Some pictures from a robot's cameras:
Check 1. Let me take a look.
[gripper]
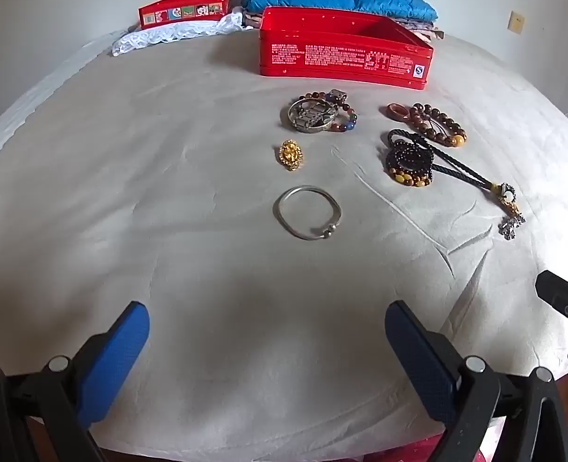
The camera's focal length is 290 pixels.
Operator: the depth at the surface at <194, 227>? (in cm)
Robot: Close to 19 cm.
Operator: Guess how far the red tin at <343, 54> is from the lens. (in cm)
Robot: Estimated at 32 cm.
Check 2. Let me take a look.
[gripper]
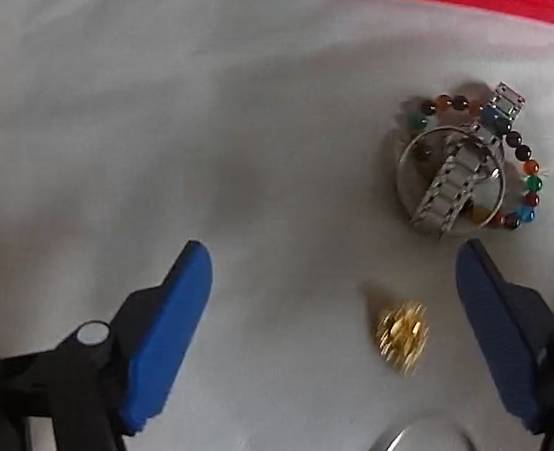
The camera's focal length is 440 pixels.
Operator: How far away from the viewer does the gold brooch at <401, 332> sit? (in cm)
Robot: I'd estimate 16 cm.
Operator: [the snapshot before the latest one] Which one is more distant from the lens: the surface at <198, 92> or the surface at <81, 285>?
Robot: The more distant is the surface at <198, 92>.
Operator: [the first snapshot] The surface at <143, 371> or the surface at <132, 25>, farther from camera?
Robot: The farther one is the surface at <132, 25>.
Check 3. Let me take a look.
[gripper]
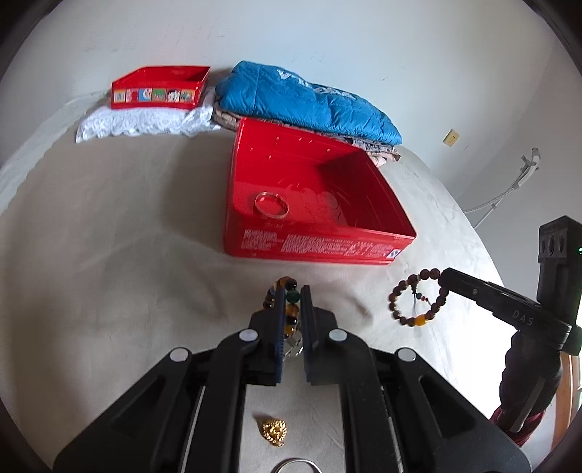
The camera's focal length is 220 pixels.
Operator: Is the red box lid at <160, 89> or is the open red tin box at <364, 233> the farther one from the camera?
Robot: The red box lid is more distant.
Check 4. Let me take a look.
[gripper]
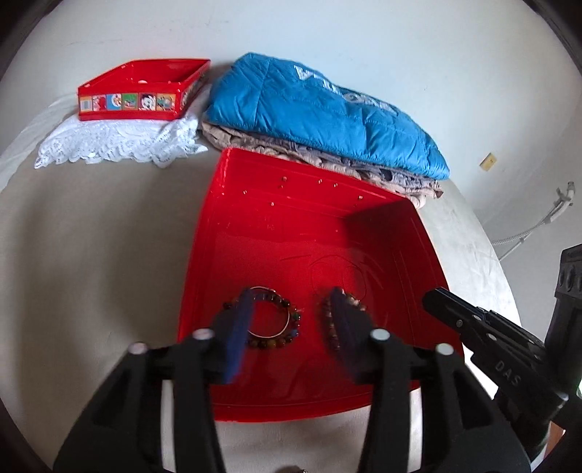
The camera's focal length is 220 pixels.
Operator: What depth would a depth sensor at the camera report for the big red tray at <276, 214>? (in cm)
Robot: It's about 27 cm away.
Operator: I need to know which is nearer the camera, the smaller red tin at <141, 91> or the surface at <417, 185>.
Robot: Looks like the smaller red tin at <141, 91>.
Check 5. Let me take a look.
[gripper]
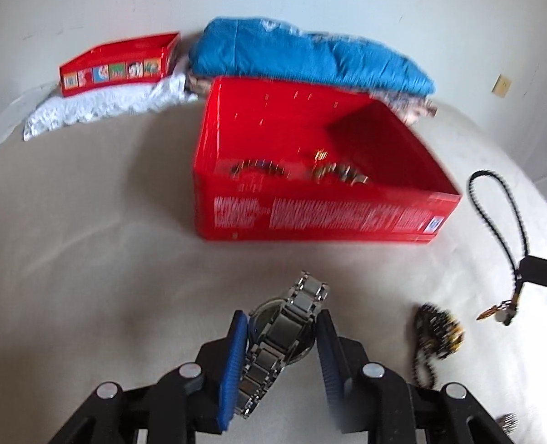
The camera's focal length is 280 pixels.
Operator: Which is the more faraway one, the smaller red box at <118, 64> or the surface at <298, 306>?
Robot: the smaller red box at <118, 64>
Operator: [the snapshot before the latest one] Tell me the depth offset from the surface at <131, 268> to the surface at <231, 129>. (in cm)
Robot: Close to 13 cm.
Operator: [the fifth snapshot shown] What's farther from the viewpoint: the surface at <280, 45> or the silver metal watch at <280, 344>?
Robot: The surface at <280, 45>, by depth.
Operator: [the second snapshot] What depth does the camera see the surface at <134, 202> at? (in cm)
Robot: Its depth is about 18 cm.
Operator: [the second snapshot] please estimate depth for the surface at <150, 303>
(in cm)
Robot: The camera is 9 cm from the surface at <150, 303>.
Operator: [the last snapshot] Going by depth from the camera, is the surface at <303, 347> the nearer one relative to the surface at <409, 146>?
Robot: Yes
